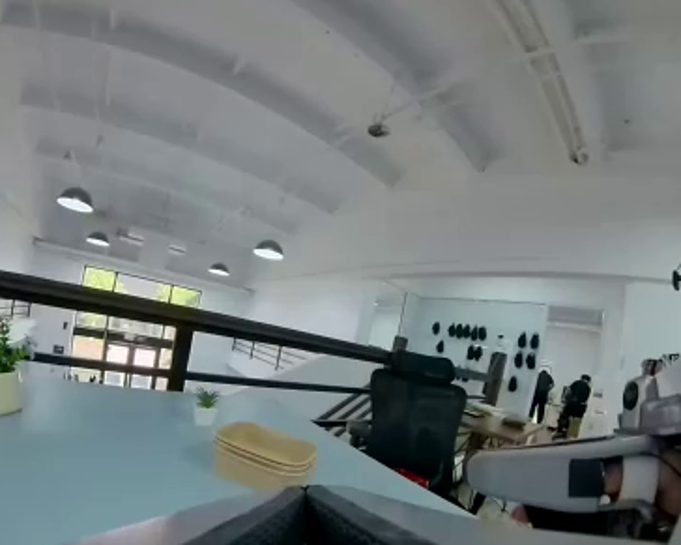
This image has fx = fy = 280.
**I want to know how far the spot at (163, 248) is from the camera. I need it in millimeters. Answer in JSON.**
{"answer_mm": 5700}

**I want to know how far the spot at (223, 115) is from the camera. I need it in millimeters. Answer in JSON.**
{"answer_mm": 3532}

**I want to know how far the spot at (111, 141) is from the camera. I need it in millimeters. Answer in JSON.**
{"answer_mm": 3527}

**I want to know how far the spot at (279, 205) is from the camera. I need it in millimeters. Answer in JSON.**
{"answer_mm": 5345}

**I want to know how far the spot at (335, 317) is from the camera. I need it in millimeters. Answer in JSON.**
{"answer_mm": 5025}

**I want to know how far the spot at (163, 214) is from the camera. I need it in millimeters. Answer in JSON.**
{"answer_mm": 5284}

